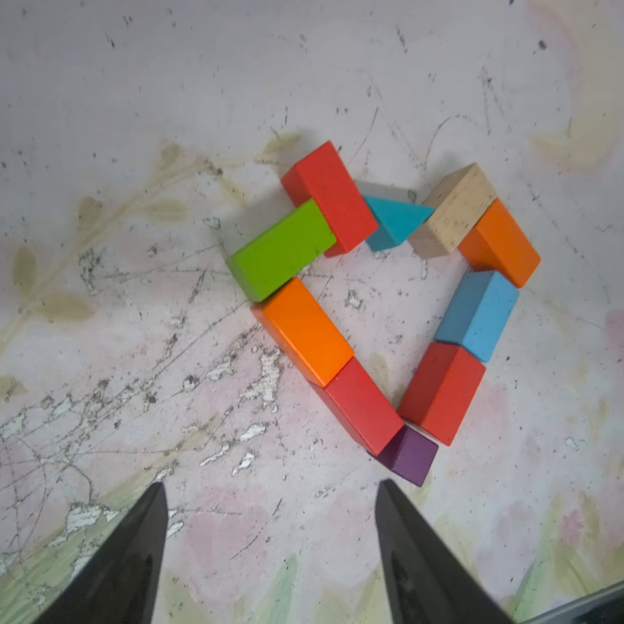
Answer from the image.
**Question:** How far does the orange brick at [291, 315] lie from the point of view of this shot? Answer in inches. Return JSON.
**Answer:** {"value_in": 8.2}

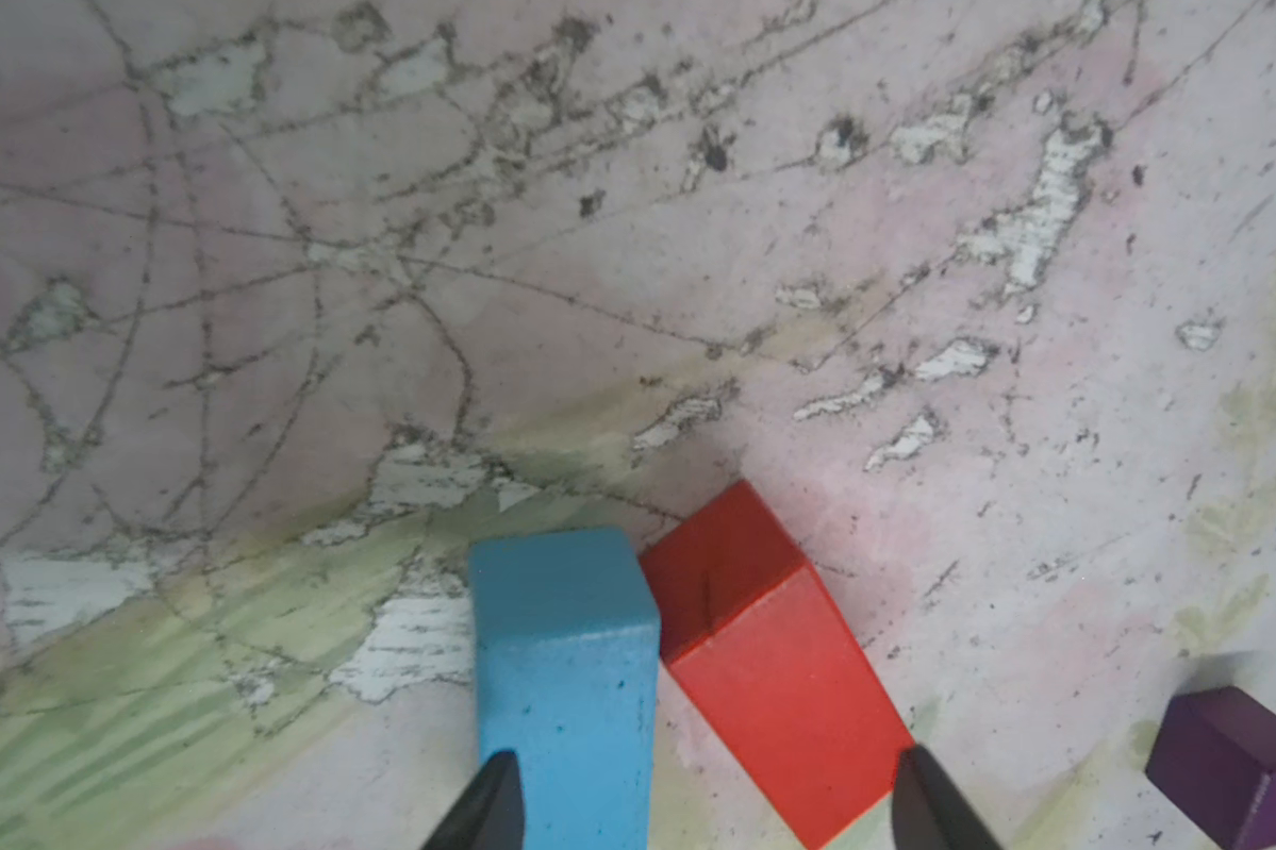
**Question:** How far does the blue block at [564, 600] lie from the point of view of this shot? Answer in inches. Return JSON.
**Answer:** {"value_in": 4.6}

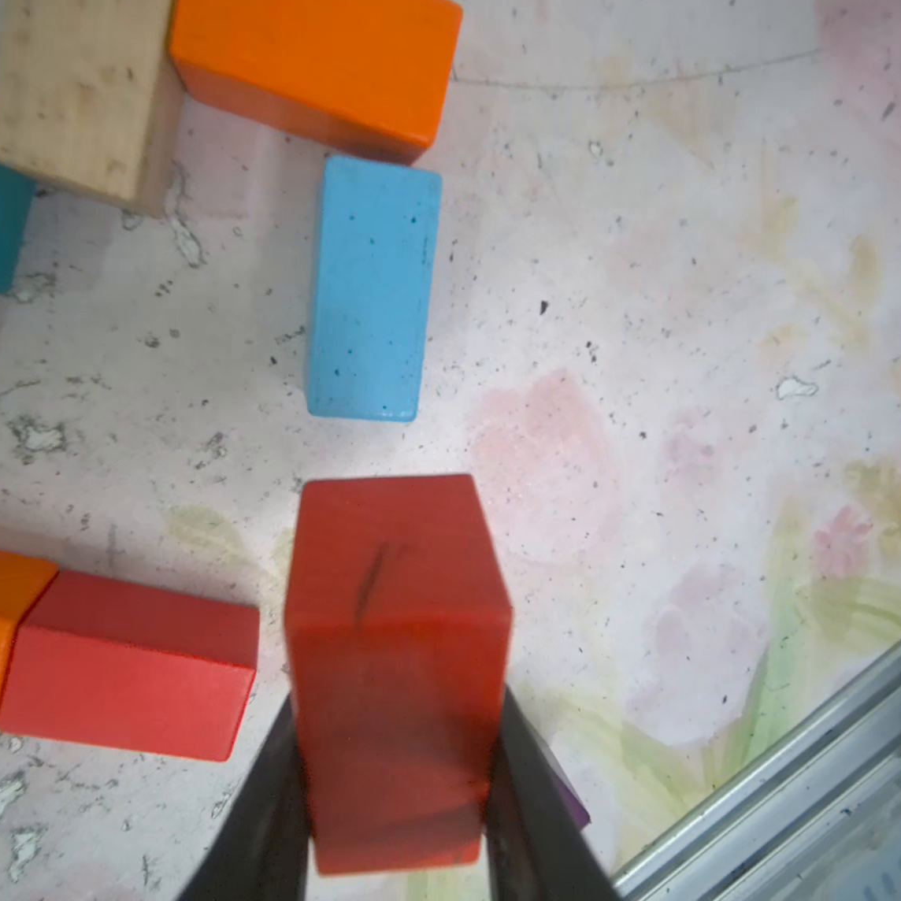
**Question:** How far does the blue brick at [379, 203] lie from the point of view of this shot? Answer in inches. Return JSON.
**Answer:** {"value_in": 4.9}

